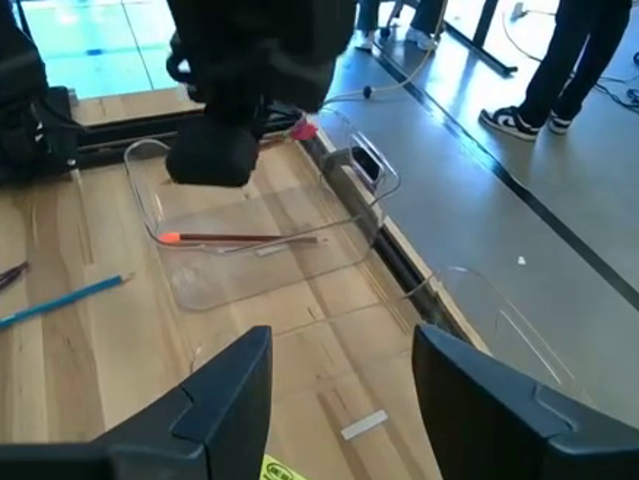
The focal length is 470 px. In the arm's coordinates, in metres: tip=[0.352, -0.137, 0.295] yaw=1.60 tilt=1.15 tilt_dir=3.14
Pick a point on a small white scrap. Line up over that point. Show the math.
Small white scrap: pixel (377, 417)
Spot straight below the gripper: below the picture
Offset right in the picture ~ 0.075 m
Offset up in the picture ~ 0.136 m
Picture right, in the arm's axes = (cos(yaw), sin(yaw)) = (cos(1.60), sin(1.60)) = (-0.029, 1.000)
Picture up, in the arm's axes = (-sin(yaw), cos(yaw)) = (-1.000, -0.029)
Move = offset right * picture right + offset up * picture up = 0.075 * (-0.029, 1.000) + 0.136 * (-1.000, -0.029) = (-0.138, 0.071) m
Goal = tip + move = (0.352, -0.137) + (-0.138, 0.071) = (0.214, -0.066) m
Length of the move = sqrt((-0.138)**2 + 0.071**2) = 0.155 m
Lined up already (within 0.02 m)? 0.155 >= 0.02, so no
